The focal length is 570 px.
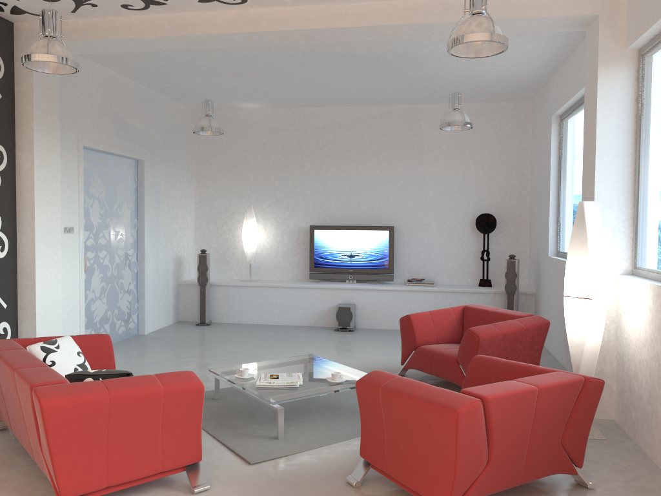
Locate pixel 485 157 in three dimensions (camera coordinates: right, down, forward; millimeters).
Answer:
(2430, -1410, 8961)

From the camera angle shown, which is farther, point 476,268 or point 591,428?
point 476,268

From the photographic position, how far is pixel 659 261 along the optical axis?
13.7 feet

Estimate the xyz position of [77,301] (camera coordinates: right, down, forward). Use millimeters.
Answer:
(-2909, 619, 6573)

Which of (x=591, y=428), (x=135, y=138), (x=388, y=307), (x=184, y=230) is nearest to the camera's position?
(x=591, y=428)

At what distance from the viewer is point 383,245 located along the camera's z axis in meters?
9.04

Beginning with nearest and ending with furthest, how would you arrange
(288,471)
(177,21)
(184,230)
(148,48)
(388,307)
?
(288,471) → (177,21) → (148,48) → (388,307) → (184,230)

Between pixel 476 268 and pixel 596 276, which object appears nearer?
pixel 596 276

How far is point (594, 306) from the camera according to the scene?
167 inches

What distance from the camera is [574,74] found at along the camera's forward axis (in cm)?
623

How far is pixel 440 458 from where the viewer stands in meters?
2.93

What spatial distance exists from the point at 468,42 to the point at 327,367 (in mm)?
3019

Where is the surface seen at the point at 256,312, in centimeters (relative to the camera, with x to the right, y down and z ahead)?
(-117, 102, 907)

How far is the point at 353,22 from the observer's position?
4957 millimetres

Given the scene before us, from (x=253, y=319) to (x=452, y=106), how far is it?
15.0ft

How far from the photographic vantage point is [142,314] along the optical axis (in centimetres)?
813

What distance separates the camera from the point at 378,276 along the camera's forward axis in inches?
357

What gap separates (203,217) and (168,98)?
2070mm

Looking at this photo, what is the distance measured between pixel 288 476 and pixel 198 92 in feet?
20.5

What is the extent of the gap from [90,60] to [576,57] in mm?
5512

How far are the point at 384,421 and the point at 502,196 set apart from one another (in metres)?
6.35

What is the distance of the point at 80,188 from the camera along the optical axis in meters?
6.57

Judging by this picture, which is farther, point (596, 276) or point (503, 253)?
point (503, 253)
